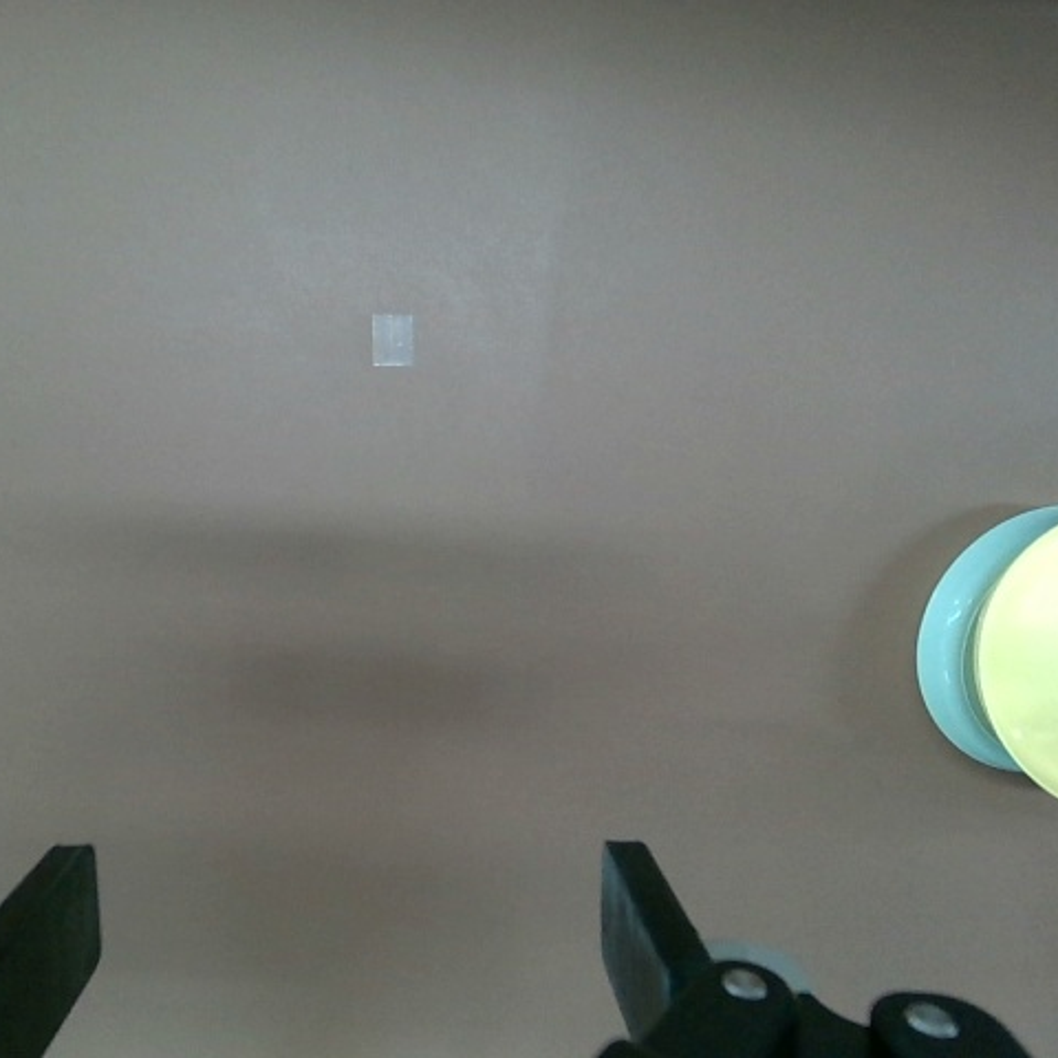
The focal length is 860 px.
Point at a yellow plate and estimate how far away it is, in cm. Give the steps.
Location: (1041, 622)
Opposite edges: (1038, 541), (1038, 781)
Apparent size = 781 - 541 = 240 px
Real size ≈ 14.3 cm
Depth = focal length × real size / apparent size = 860 × 14.3 / 240 = 51.2 cm
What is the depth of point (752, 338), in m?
0.51
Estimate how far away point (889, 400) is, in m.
0.52
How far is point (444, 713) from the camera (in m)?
0.55
